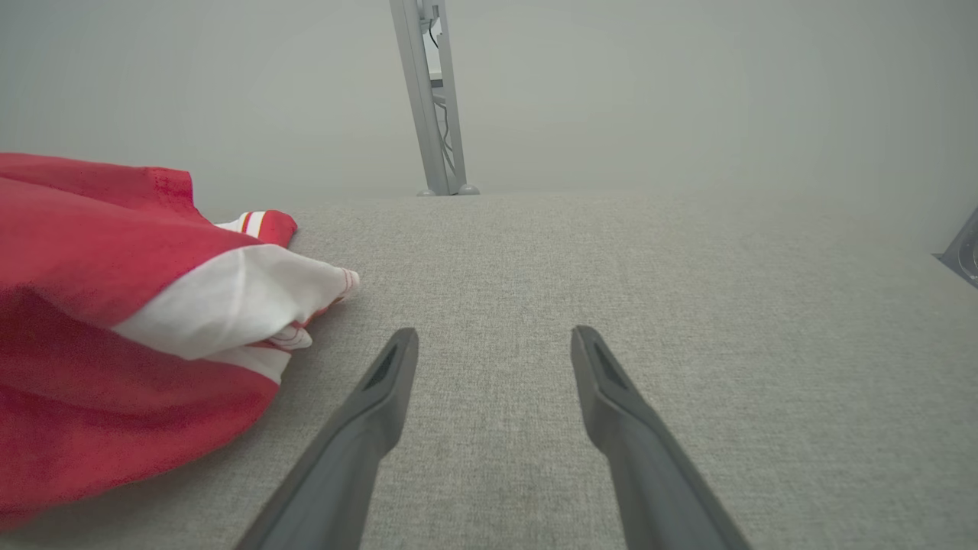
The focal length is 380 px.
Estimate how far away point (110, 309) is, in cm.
9.6
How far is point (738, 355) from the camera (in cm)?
18.3
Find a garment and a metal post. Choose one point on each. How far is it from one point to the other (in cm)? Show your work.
Garment: at (115, 230), depth ≈ 10.4 cm
Metal post: at (428, 98), depth ≈ 57.7 cm
Offset across the image ≈ 25.5 cm
Depth offset = 57.7 - 10.4 = 47.3 cm
Total distance = sqrt(offset across the image^2 + depth offset^2) = sqrt(25.5^2 + 47.3^2) = 53.7 cm
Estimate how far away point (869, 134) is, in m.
0.57
